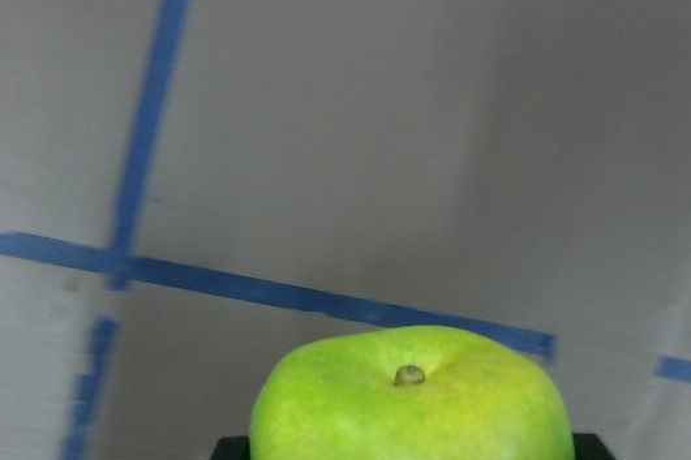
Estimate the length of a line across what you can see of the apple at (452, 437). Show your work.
True span ≈ 7.7 cm
Endpoints: (249, 437), (571, 437)
Span in the image = 571 - 249 = 322 px
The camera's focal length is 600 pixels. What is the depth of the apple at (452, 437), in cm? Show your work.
Distance = focal length × true span / span in the image = 600 × 7.7 / 322 = 14.3 cm
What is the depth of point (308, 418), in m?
0.140
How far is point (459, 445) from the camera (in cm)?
13.3
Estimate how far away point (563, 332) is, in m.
0.247
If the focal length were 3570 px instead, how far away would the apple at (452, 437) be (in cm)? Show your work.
Distance = focal length × true span / span in the image = 3570 × 7.7 / 322 = 85.4 cm
